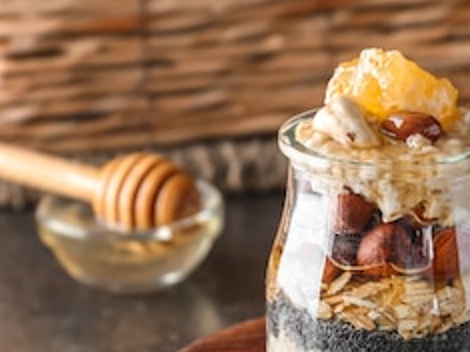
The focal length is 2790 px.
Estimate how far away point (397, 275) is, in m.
0.830
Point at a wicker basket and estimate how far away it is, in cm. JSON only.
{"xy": [263, 27], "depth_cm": 112.7}
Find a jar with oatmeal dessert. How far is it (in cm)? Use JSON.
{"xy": [391, 269], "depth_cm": 82.9}
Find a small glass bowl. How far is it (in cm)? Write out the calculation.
Location: (129, 247)
Opposite edges: (45, 243), (215, 241)
Size in pixels = √((215 − 45)² + (243 − 241)²) = 170 px
Physical size ≈ 6.3 cm
Distance = focal length × physical size / size in pixels = 2790 × 6.3 / 170 = 103.4 cm
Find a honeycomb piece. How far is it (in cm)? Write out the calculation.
Location: (395, 87)
Opposite edges: (335, 73), (457, 105)
Size in pixels = √((457 − 335)² + (105 − 73)²) = 126 px
Physical size ≈ 3.8 cm
Distance = focal length × physical size / size in pixels = 2790 × 3.8 / 126 = 84.1 cm
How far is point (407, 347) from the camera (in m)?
0.831
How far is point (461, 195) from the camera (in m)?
0.837
